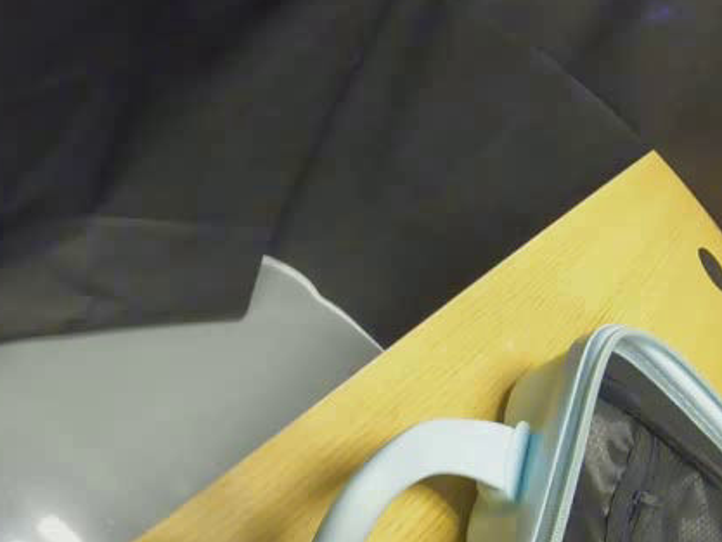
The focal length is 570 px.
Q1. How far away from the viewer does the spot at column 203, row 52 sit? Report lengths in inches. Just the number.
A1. 21.4

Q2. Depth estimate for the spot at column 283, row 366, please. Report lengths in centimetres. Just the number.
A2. 99.3

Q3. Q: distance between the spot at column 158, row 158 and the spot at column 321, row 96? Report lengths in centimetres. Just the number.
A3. 22.5

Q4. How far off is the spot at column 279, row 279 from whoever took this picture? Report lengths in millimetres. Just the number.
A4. 1099

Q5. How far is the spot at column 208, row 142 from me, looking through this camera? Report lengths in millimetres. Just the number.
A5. 673

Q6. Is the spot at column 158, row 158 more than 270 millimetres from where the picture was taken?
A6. yes

